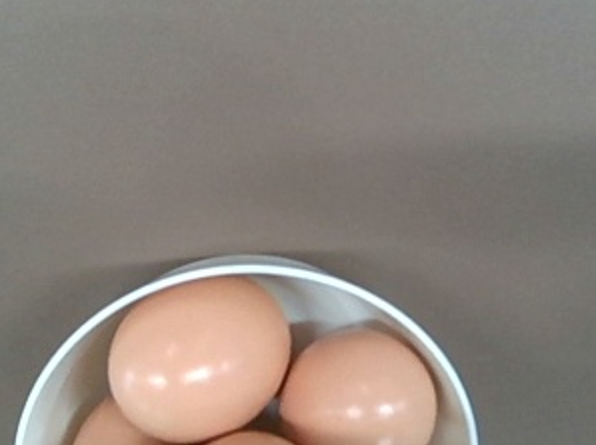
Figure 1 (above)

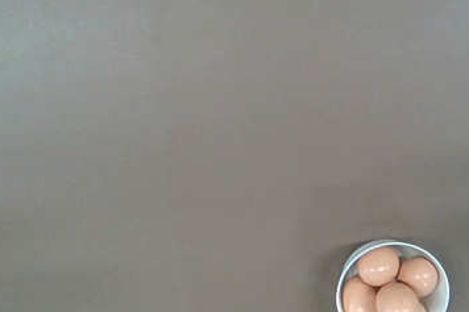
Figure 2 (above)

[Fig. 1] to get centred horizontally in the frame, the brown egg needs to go right.
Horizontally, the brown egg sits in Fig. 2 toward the right.
